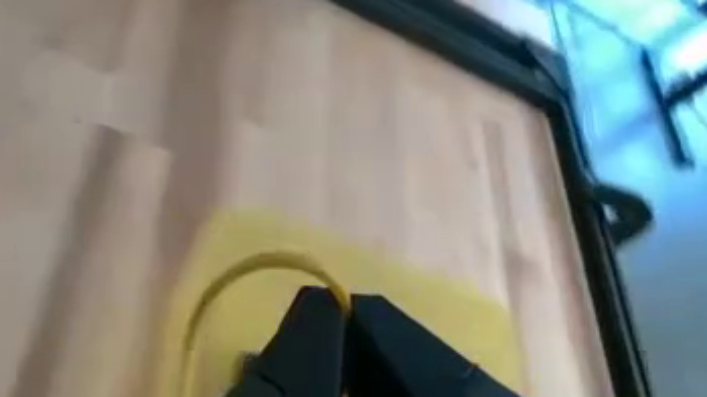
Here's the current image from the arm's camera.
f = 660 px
* **estimated depth of the spot at pixel (319, 201) (metres):** 0.436
* **lens-to-spot at pixel (268, 5) distance (metres):** 0.517
* **larger camera distance the spot at pixel (57, 11) or the spot at pixel (588, 51):** spot at pixel (588, 51)
* **camera-to-spot at pixel (286, 363) distance (metres):** 0.076
* **viewer distance to the spot at pixel (94, 98) (metres):** 0.373
* **camera-to-spot at pixel (604, 298) distance (metres):** 0.553
* **the spot at pixel (588, 51) / the spot at pixel (319, 201) distance (metres):** 3.083
